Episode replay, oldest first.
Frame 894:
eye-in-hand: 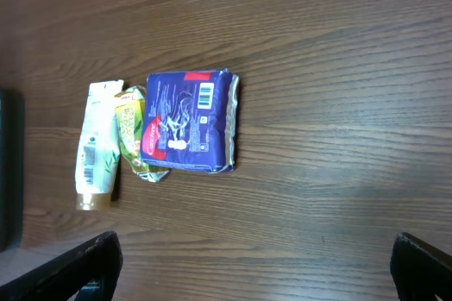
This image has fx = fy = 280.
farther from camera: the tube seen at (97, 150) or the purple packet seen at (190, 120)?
I think the tube.
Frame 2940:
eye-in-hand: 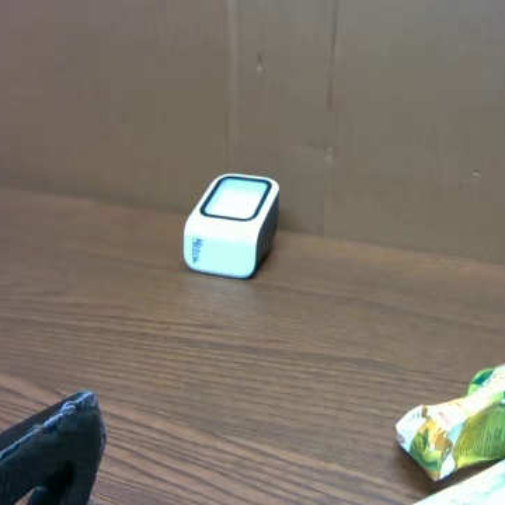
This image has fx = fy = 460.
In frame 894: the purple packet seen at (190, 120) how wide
Probably around 5.0 inches.
